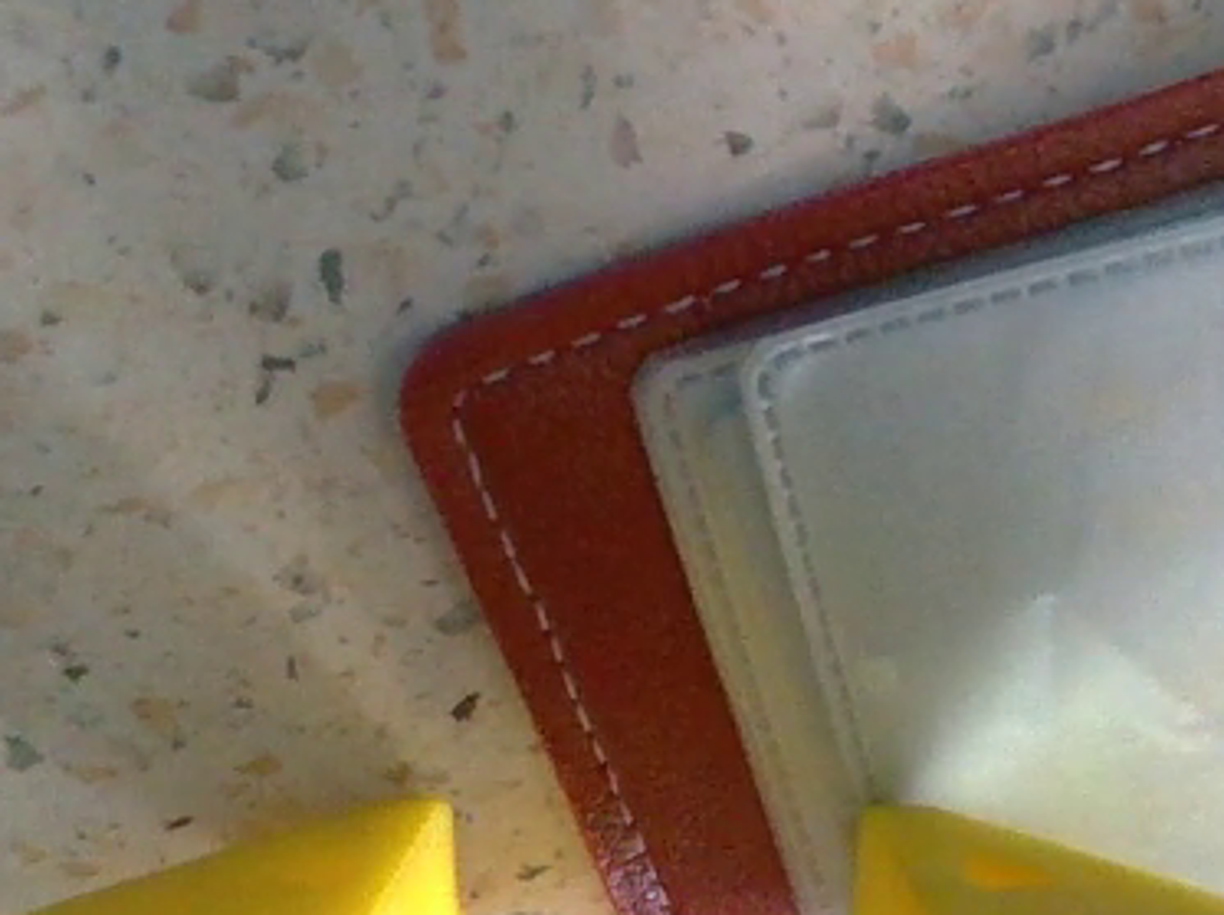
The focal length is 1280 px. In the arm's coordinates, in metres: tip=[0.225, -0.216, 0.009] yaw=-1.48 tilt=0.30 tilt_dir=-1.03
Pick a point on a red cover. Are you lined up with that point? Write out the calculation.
Red cover: pixel (516, 401)
Going straight down, the gripper lands at: (652, 858)
Offset right in the picture ≈ -0.009 m
Offset up in the picture ≈ 0.037 m
Picture right, in the arm's axes = (cos(yaw), sin(yaw)) = (cos(-1.48), sin(-1.48)) = (0.091, -0.996)
Picture up, in the arm's axes = (-sin(yaw), cos(yaw)) = (0.996, 0.091)
Move = offset right × picture right + offset up × picture up = -0.009 × (0.091, -0.996) + 0.037 × (0.996, 0.091) = (0.036, 0.012) m
Goal = tip + move = (0.225, -0.216) + (0.036, 0.012) = (0.261, -0.204) m
Length of the move = √(0.036² + 0.012²) = 0.038 m
Lined up (within 0.02 m)? 0.038 ≥ 0.02, so no
